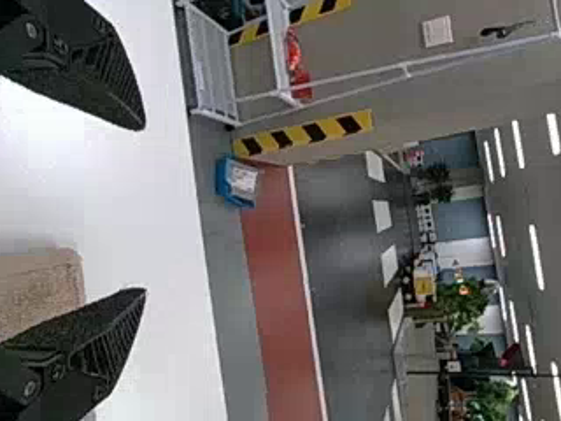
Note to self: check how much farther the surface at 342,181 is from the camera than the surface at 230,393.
Roughly 2.76 metres.
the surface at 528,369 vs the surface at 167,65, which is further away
The surface at 528,369.
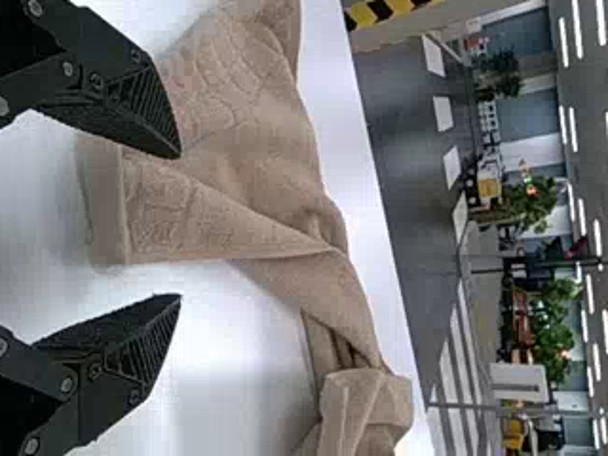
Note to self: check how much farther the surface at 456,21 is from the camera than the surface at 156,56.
Roughly 2.11 metres.
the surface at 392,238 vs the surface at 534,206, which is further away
The surface at 534,206.
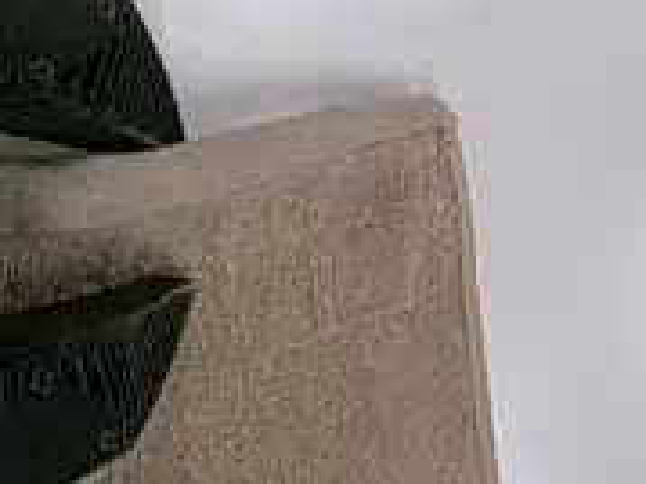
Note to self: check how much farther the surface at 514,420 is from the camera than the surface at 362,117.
Roughly 0.05 metres.
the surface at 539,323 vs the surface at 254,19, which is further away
The surface at 539,323.
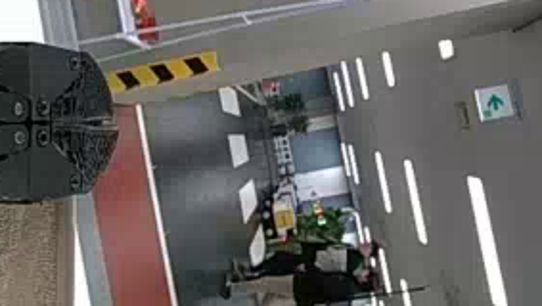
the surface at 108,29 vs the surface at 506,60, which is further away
The surface at 506,60.
